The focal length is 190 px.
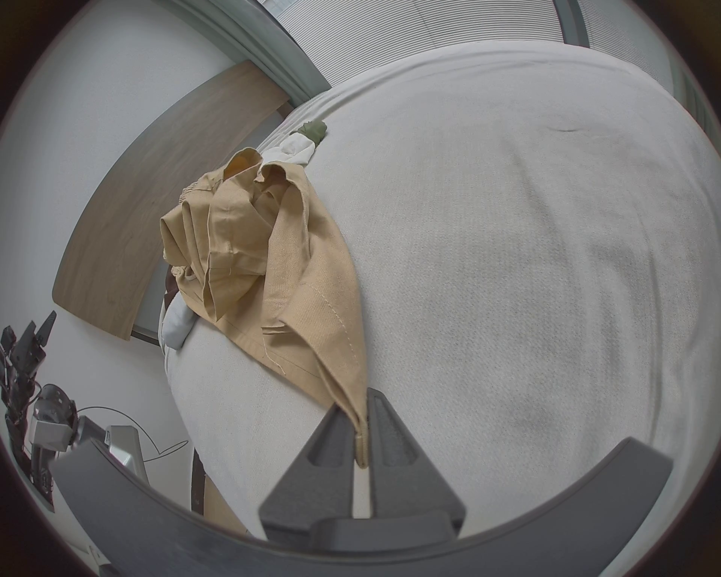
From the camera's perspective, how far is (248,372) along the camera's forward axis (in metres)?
0.16

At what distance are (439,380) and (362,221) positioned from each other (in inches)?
5.32

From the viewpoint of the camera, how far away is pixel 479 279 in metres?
0.10

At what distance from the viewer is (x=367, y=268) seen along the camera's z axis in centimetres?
14.2

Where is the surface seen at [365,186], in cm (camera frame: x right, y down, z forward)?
(0.5, -10.6, 18.6)

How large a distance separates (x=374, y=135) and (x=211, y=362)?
37.6 cm

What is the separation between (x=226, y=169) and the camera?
0.531 feet

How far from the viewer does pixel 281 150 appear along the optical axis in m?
0.29

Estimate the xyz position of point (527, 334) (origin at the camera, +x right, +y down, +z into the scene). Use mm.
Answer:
(81, 22, 75)

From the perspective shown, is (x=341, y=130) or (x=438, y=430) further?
(x=341, y=130)

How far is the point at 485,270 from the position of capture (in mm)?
98

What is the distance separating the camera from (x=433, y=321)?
103mm

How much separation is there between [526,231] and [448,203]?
57mm

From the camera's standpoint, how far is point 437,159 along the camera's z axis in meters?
0.15

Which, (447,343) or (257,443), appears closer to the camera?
(447,343)

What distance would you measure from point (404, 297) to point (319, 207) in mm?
93

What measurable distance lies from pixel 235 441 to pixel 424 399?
0.18 m

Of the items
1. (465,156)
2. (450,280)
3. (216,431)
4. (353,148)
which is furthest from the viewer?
(353,148)

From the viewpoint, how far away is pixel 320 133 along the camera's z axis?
31.5cm

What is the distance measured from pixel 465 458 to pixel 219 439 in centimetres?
23.5

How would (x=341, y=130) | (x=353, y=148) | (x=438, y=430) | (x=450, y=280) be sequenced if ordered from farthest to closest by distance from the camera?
(x=341, y=130), (x=353, y=148), (x=450, y=280), (x=438, y=430)

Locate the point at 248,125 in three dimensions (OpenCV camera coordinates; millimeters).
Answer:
(-568, -835, 718)

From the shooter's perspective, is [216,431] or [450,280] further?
[216,431]
